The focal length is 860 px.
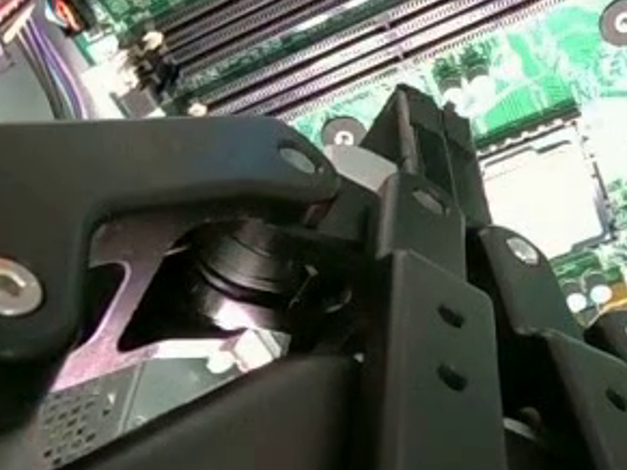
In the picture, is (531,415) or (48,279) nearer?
(48,279)

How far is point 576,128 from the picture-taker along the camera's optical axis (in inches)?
8.59

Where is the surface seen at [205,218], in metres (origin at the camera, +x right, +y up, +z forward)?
(-0.013, 0.002, 0.109)

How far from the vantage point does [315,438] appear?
0.266 ft

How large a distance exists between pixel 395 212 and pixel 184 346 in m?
0.04

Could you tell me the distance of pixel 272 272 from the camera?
0.12 meters

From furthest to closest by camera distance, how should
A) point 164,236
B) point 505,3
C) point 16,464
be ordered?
point 505,3
point 164,236
point 16,464

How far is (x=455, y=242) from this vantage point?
12.5cm

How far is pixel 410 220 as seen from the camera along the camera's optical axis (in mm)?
122

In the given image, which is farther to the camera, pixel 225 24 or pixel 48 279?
pixel 225 24

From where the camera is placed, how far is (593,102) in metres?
0.22

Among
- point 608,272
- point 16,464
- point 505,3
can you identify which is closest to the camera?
point 16,464

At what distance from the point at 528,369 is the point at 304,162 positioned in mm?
43

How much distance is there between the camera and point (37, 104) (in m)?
0.24

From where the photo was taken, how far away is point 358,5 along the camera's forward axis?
8.13 inches

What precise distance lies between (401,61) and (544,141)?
1.71 inches

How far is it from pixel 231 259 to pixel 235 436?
0.04 metres

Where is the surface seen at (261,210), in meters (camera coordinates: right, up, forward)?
(-0.007, 0.003, 0.114)

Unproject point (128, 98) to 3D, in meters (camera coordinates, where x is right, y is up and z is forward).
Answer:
(-0.043, 0.031, 0.203)

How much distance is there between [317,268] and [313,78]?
10.6 centimetres

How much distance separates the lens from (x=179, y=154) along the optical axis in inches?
4.36

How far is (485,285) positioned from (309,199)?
2.9 centimetres

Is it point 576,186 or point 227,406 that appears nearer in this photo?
point 227,406
